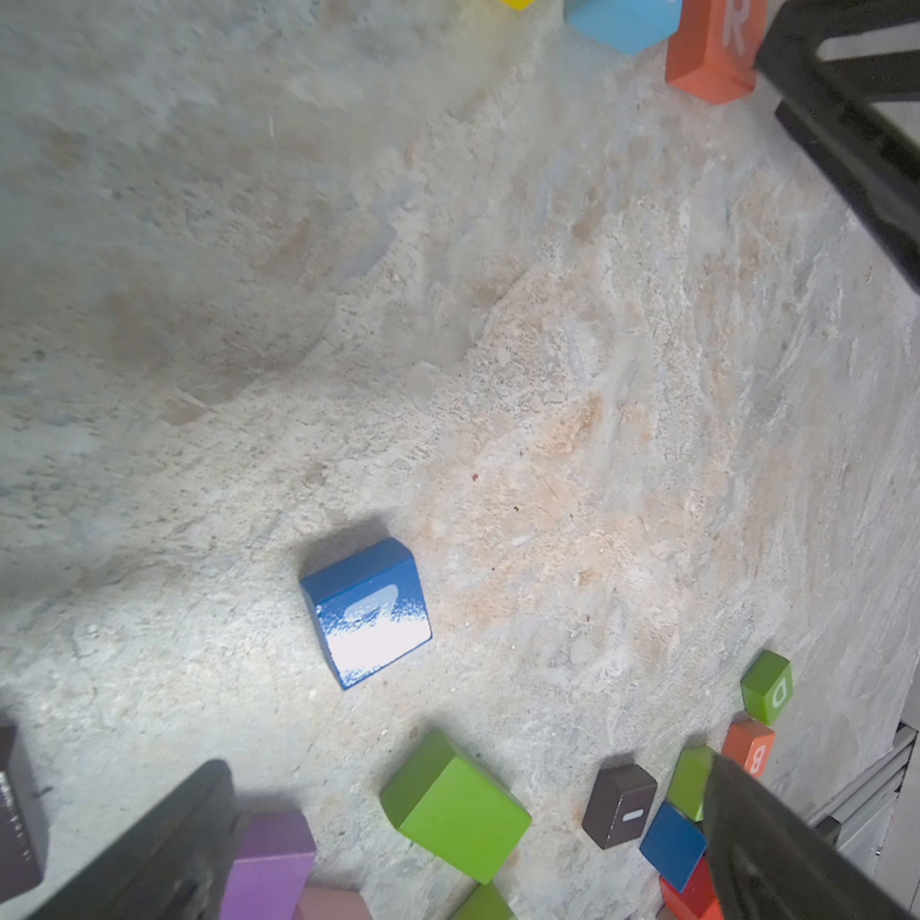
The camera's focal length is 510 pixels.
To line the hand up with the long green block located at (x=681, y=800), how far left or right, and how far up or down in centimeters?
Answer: 11 cm to the right, then 19 cm down
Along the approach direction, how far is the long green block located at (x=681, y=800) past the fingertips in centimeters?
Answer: 12 cm
